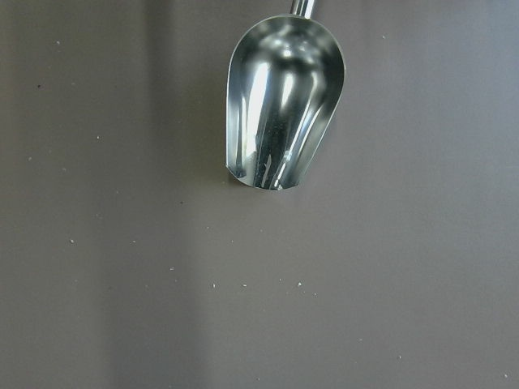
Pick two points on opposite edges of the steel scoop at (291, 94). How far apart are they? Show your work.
Actual size ~ 9.4 cm
Endpoints: (227, 88), (338, 99)
Size in the image = sqrt((338 - 227)**2 + (99 - 88)**2) = 112 px
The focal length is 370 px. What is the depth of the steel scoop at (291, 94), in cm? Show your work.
Distance = focal length * actual size / size in the image = 370 * 9.4 / 112 = 31.1 cm
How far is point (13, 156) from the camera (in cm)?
34.3
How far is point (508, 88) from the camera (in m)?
0.356
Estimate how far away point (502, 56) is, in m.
0.355
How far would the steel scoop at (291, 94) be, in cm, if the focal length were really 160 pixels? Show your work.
Distance = focal length * actual size / size in the image = 160 * 9.4 / 112 = 13.4 cm
